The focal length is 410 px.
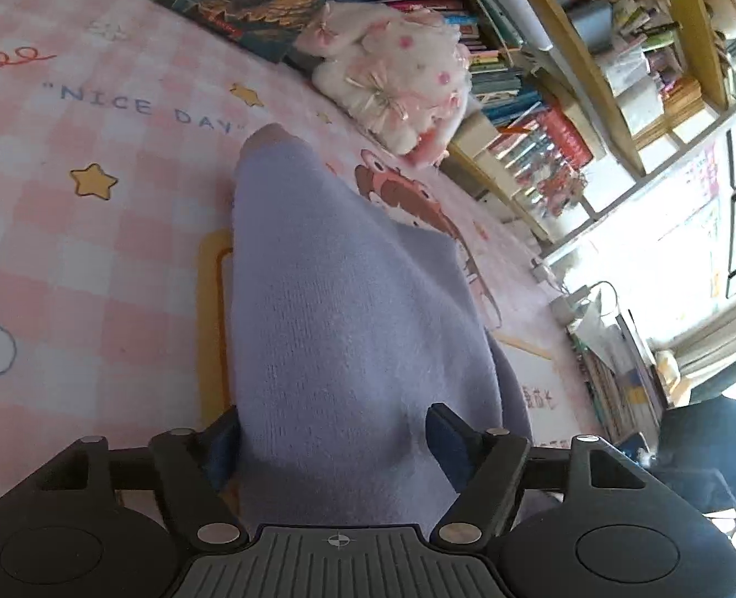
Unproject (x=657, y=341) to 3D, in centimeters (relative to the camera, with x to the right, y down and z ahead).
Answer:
(233.4, 31.1, 269.4)

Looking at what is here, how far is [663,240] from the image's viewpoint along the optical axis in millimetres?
1515

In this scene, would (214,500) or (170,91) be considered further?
(170,91)

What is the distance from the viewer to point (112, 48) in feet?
0.734

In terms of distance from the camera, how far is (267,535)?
5.8 centimetres

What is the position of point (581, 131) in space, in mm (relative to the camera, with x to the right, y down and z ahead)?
(447, -350, 724)

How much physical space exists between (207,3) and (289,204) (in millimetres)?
338

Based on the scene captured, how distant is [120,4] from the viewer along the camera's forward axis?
10.35 inches

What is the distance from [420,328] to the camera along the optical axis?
18.9 cm

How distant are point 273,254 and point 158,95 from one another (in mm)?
185

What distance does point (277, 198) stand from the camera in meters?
0.177

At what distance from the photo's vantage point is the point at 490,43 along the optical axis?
0.562m

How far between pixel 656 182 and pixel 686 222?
104.5cm

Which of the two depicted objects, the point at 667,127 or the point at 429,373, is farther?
the point at 667,127

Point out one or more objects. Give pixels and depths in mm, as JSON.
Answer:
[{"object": "crowded wooden bookshelf", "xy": [588, 43], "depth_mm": 488}, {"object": "pink checked cartoon-print bedsheet", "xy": [36, 220], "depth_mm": 131}]

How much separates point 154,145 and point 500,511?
244 mm

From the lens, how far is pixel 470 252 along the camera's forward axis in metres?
0.506

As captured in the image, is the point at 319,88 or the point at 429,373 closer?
the point at 429,373
